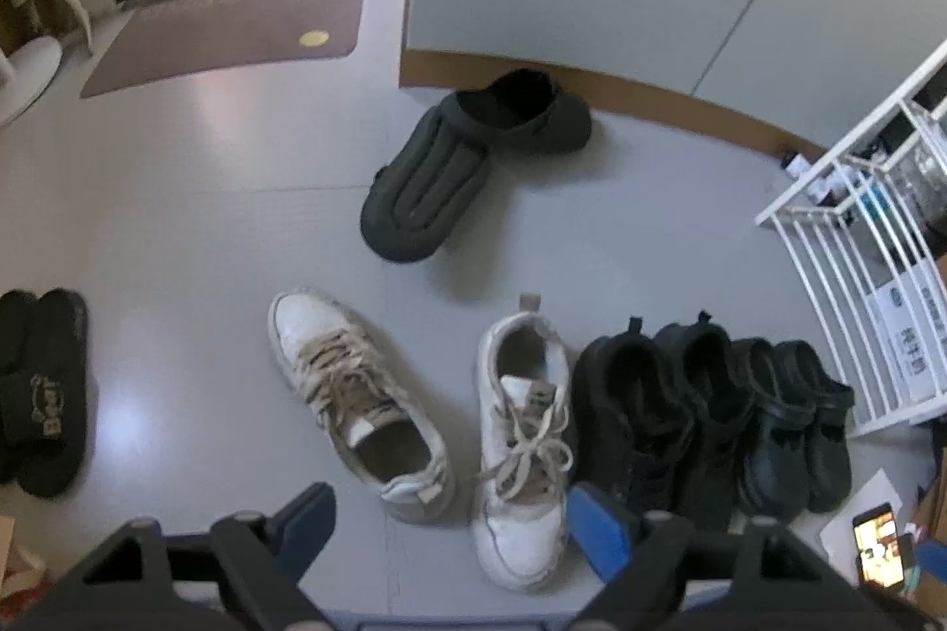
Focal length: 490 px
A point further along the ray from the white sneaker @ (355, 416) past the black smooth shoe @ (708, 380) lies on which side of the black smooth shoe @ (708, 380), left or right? right
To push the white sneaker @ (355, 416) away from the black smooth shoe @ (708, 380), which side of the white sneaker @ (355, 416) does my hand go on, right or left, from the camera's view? right
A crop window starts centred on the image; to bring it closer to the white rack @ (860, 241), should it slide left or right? right
